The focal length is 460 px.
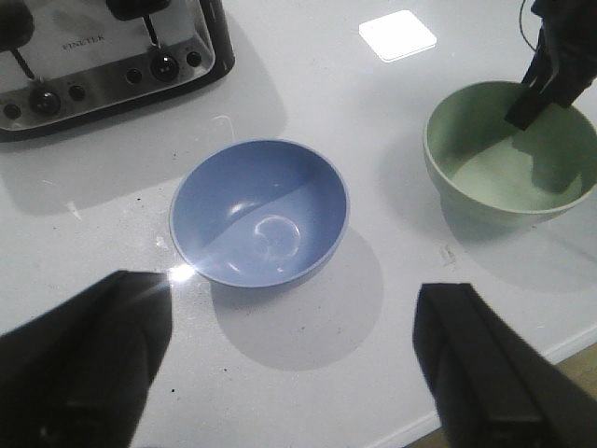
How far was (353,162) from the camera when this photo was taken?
0.430 meters

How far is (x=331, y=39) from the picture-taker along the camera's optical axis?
53.7cm

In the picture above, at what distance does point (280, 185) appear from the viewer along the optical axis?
39.7 centimetres

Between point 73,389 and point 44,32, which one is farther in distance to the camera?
point 44,32

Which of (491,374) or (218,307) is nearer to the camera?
(491,374)

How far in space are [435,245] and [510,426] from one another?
0.315 meters

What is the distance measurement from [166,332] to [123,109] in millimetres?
408

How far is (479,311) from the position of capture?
0.315ft

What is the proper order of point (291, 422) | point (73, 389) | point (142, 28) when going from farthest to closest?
point (142, 28) → point (291, 422) → point (73, 389)

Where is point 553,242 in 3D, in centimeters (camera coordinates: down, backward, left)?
(3.1, -37.0, -20.4)

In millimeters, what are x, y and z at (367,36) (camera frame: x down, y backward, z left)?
(-194, -536, -79)

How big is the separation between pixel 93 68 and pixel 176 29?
0.086 metres

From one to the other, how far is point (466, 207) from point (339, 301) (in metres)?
0.120

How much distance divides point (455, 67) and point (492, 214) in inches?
8.90

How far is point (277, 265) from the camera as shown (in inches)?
14.48

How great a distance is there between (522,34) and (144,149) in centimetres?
43.4

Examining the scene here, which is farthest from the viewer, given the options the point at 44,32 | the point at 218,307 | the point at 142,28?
the point at 142,28

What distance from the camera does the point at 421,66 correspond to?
0.500m

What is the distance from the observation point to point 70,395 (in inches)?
2.84

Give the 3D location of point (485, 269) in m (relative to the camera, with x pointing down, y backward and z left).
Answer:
(0.052, -0.360, -0.146)

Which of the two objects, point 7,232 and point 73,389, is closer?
point 73,389

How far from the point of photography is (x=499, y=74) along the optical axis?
485 millimetres

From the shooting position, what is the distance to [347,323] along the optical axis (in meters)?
0.342
